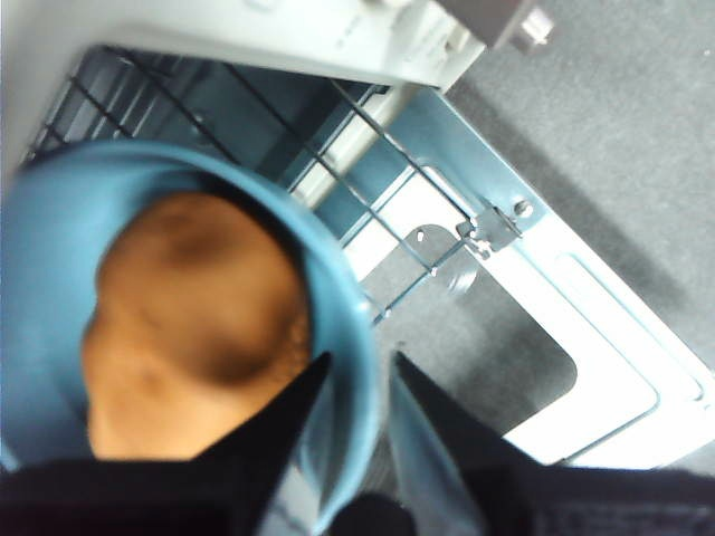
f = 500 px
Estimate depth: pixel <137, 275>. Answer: 13.0 cm.
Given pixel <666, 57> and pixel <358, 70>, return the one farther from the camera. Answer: Pixel <666, 57>.
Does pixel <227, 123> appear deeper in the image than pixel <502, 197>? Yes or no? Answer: Yes.
